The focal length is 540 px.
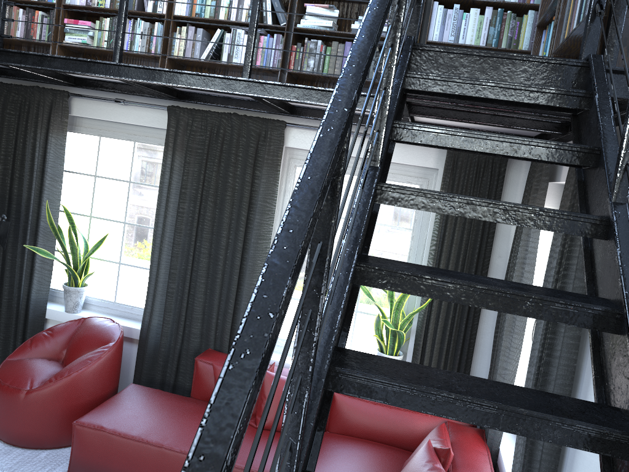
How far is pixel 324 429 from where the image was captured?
108 cm

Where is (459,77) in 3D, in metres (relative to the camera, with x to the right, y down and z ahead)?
(0.44, -0.41, 1.64)

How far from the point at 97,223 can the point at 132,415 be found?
69.9 inches

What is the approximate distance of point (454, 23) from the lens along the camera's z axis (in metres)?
3.51

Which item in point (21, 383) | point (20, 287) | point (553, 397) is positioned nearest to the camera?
point (553, 397)

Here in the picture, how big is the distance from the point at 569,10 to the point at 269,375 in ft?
8.78

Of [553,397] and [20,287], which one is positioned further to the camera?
[20,287]

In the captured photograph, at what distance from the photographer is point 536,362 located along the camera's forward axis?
2356 mm

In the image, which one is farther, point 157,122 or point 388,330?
point 157,122

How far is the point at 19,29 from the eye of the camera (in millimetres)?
4170

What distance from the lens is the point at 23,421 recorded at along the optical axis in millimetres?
3489

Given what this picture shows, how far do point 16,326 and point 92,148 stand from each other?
62.6 inches

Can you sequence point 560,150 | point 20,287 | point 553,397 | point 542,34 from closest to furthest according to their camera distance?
point 553,397, point 560,150, point 542,34, point 20,287

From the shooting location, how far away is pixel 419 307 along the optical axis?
391cm

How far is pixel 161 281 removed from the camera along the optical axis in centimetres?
419

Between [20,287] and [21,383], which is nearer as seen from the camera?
[21,383]

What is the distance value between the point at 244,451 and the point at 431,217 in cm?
196

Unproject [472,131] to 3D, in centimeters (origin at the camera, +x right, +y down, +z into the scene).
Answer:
(43, -22, 147)

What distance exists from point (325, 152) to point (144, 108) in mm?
3893

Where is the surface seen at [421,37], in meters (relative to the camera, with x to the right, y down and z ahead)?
(0.73, -1.21, 3.71)

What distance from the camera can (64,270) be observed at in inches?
183

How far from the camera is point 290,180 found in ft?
13.7

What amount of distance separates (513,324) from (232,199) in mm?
2116
